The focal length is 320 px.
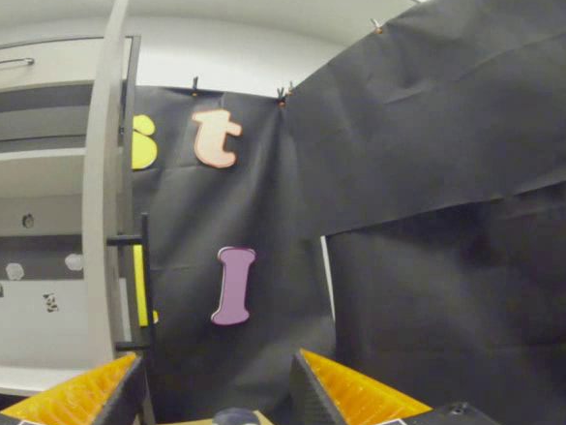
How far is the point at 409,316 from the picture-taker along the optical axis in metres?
0.825

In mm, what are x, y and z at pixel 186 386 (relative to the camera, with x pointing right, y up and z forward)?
(-326, -734, 942)

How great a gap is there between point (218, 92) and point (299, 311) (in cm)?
112.1

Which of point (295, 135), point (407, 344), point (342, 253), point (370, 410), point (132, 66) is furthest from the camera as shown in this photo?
point (295, 135)

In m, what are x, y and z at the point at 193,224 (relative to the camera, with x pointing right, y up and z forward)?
(-0.317, -0.046, 1.077)

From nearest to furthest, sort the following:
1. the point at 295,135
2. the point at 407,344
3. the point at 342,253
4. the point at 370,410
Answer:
the point at 370,410 → the point at 407,344 → the point at 342,253 → the point at 295,135

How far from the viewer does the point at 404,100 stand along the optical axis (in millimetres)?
847

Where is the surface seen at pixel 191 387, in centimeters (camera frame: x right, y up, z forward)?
(-30.9, -74.3, 95.0)

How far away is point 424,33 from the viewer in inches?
29.25

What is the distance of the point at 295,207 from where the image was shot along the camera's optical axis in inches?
49.73

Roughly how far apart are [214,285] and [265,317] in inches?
9.83

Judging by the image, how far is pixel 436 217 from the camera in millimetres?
806

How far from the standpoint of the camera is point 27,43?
414 millimetres

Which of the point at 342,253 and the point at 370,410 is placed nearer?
the point at 370,410

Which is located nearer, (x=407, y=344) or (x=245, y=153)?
(x=407, y=344)

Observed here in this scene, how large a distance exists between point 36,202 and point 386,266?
100.6cm

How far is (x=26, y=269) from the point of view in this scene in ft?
1.800

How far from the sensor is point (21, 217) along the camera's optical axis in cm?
56.9

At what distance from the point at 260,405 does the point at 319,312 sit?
501 mm

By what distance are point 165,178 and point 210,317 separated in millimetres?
600

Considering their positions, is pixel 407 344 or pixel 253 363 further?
pixel 253 363

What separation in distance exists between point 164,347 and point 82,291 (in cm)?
46.2

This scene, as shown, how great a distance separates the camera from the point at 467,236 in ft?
2.405
